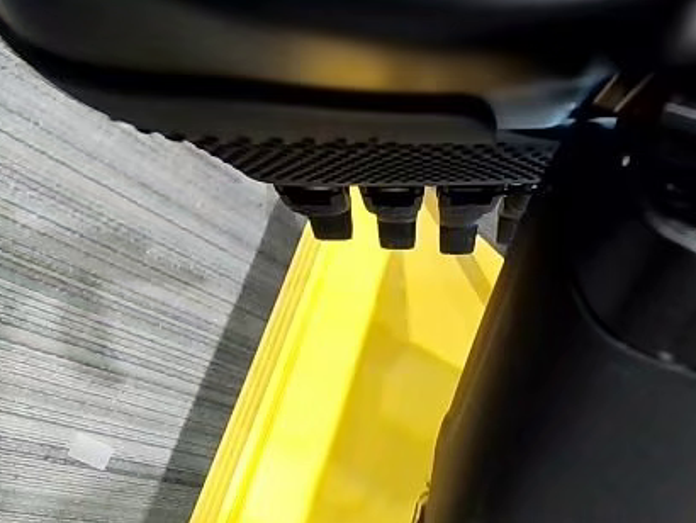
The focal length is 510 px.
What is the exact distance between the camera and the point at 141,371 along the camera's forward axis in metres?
0.619

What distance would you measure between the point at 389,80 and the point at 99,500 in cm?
65.2

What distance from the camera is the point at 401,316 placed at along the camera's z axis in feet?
2.011

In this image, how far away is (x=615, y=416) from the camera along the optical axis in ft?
0.220

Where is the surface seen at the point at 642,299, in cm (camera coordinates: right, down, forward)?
(3.6, 0.5, 5.9)

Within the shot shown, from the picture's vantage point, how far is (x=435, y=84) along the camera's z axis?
6.2 cm

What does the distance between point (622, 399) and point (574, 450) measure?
0.012 meters

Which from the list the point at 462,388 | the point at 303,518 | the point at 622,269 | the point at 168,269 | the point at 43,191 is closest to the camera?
the point at 622,269

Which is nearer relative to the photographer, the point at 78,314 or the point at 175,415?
the point at 78,314

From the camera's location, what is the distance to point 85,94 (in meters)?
0.070

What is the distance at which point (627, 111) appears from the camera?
0.058m

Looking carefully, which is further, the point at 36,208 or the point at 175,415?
the point at 175,415

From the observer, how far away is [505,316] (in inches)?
2.97

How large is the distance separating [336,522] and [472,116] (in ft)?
1.850

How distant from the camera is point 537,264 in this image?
6.8 cm

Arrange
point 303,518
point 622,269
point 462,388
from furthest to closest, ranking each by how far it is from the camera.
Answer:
point 303,518
point 462,388
point 622,269

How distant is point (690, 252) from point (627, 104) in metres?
0.019

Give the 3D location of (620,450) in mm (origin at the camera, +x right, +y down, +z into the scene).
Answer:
(40, 28, 69)

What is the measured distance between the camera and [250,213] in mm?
706

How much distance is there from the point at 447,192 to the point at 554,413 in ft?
0.193

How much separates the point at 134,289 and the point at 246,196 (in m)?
0.178

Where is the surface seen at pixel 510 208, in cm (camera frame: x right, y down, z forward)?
(3.9, -1.3, 11.9)
